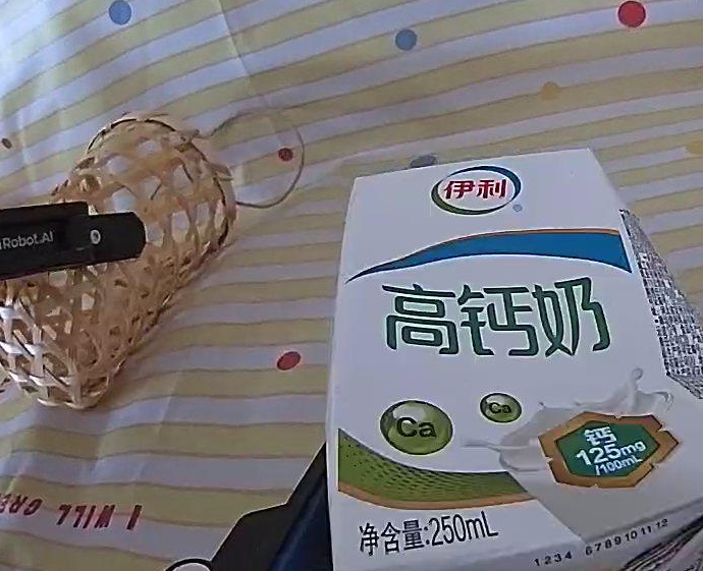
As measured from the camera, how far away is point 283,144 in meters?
0.363

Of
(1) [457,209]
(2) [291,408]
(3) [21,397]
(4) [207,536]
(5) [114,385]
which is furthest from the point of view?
(3) [21,397]

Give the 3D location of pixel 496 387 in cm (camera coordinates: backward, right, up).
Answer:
(-10.1, 2.4, -1.7)

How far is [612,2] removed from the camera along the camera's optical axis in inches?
11.27

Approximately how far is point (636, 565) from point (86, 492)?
7.85 inches

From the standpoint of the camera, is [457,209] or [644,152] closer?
[457,209]

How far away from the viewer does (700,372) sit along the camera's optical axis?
0.309 ft

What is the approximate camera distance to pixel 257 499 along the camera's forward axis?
0.190 meters

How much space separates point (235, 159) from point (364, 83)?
0.093 meters

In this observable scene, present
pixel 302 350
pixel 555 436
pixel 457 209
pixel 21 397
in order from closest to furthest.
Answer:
pixel 555 436 → pixel 457 209 → pixel 302 350 → pixel 21 397

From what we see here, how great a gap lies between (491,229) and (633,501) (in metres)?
0.071

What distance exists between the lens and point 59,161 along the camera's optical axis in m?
0.386

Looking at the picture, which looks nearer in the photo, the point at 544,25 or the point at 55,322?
the point at 55,322

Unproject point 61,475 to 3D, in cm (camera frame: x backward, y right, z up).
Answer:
(-22.6, -12.1, -7.2)

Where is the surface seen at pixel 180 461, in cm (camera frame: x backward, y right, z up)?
(-21.1, -6.3, -6.0)

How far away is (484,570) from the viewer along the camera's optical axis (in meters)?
0.080

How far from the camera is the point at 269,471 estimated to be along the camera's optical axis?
19.8 cm

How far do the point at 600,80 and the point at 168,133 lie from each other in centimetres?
22.8

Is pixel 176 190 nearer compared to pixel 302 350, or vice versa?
pixel 302 350

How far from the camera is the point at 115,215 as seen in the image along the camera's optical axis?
0.784ft

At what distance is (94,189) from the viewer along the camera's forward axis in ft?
0.856

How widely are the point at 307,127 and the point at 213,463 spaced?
8.19 inches

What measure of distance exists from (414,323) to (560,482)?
0.042 metres
